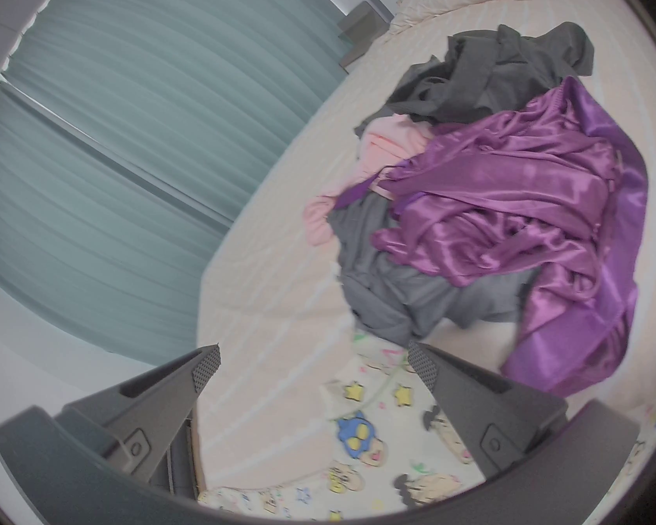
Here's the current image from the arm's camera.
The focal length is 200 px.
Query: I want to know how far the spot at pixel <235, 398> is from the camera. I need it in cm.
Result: 32.9
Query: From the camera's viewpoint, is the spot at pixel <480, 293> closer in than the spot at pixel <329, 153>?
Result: Yes.
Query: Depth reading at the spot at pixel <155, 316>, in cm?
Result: 123.9
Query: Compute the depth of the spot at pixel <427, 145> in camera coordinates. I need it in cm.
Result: 17.7
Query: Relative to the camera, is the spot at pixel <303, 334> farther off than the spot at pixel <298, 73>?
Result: No.
